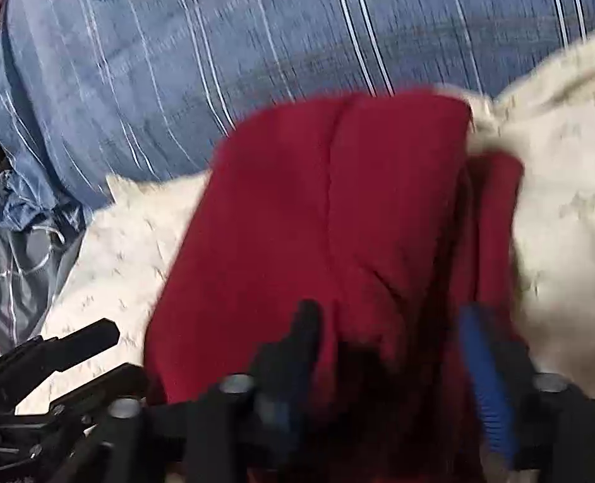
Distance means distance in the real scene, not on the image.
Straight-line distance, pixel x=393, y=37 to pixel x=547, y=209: 171 millimetres.
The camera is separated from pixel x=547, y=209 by 163 millimetres.
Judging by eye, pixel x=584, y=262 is 141 millimetres from the camera.
